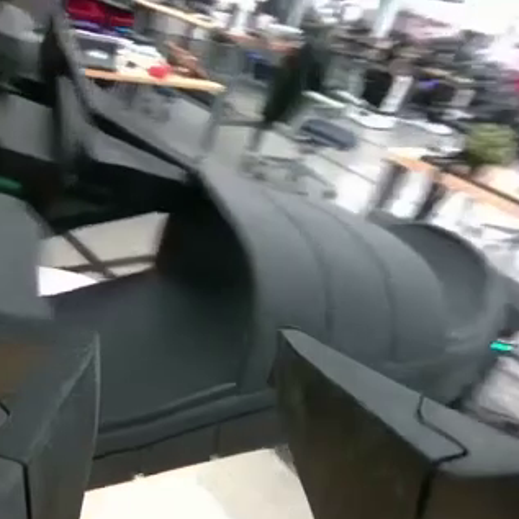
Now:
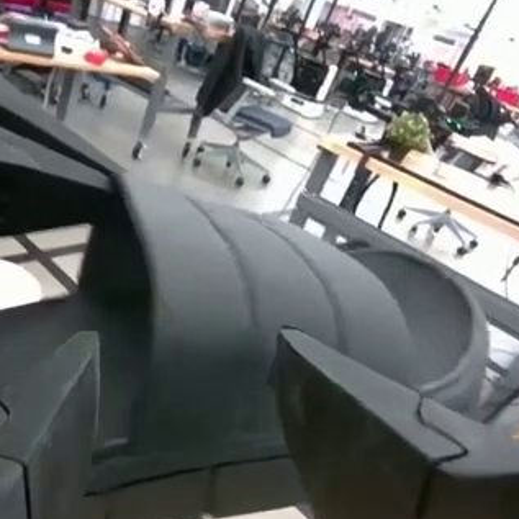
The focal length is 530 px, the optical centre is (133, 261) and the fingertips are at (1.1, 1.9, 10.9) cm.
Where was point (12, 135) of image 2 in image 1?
[117, 141]
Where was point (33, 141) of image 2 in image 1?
[131, 145]
